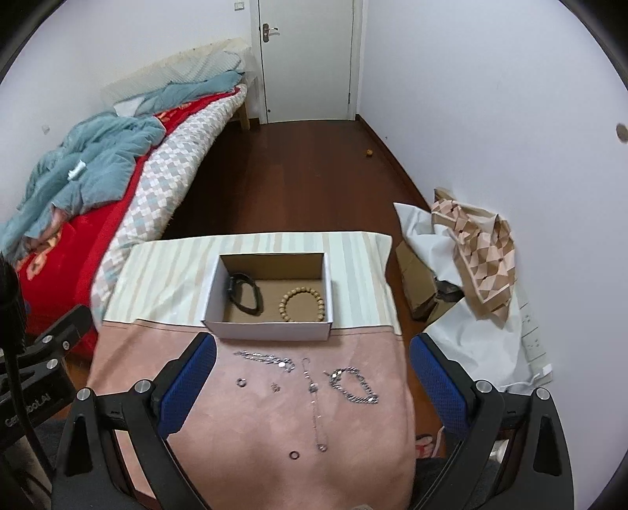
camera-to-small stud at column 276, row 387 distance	31.9 cm
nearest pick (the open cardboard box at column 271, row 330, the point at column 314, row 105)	the open cardboard box at column 271, row 330
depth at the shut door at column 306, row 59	154.0 cm
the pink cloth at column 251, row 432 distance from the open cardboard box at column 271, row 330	15.7 cm
